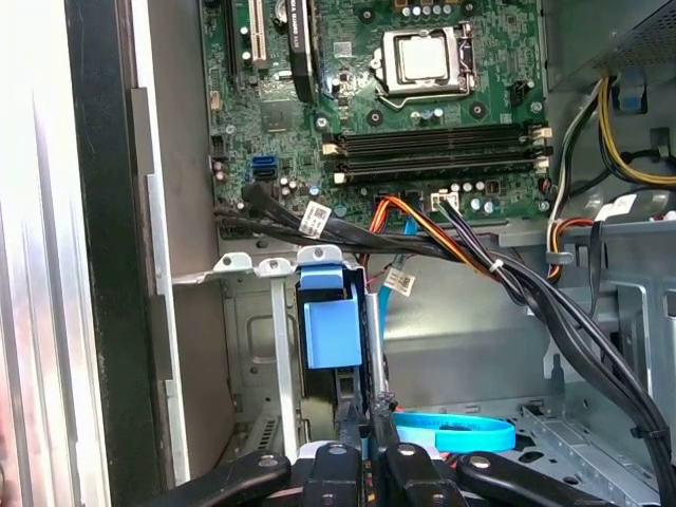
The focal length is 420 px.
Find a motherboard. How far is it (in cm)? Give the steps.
Location: (349, 102)
Edges: (209, 112), (544, 112)
Size in the image = 544 - 209 = 335 px
True size ≈ 24.4 cm
Depth = focal length · true size / size in the image = 420 · 24.4 / 335 = 30.6 cm
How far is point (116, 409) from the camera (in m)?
0.15
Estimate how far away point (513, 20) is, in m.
0.30
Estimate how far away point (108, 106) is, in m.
0.14
